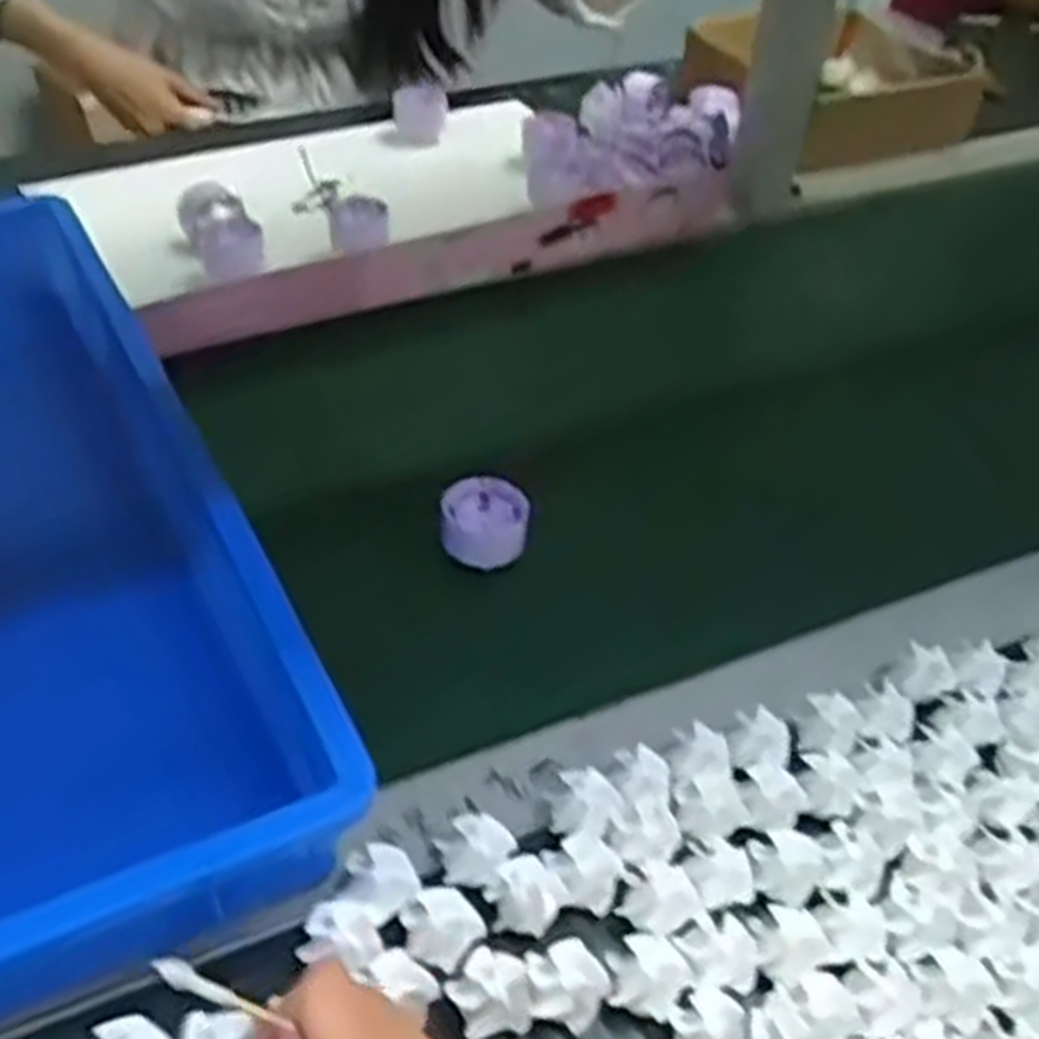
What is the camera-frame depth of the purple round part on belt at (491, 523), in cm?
66.3
